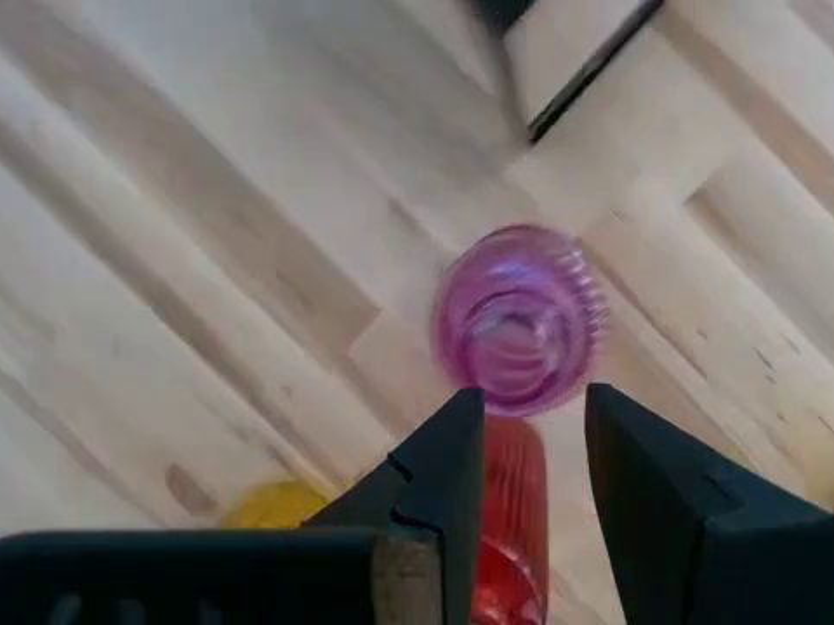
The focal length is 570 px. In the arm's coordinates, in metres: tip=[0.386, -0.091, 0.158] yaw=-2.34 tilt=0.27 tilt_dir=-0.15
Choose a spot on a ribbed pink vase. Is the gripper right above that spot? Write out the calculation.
Ribbed pink vase: pixel (518, 315)
Going straight down, the gripper lands at: (549, 355)
Error right in the image: about -0.009 m
Error up in the image: about 0.011 m
Image right, in the arm's axes = (cos(yaw), sin(yaw)) = (cos(-2.34), sin(-2.34)) = (-0.696, -0.718)
Image up, in the arm's axes = (-sin(yaw), cos(yaw)) = (0.718, -0.696)
Move = error right * image right + error up * image up = -0.009 * (-0.696, -0.718) + 0.011 * (0.718, -0.696) = (0.014, -0.001) m
Target = tip + move = (0.386, -0.091) + (0.014, -0.001) = (0.400, -0.092) m
Distance to move = sqrt(0.014^2 + (-0.001)^2) = 0.014 m
Lined up (within 0.02 m)? 0.014 < 0.02, so yes
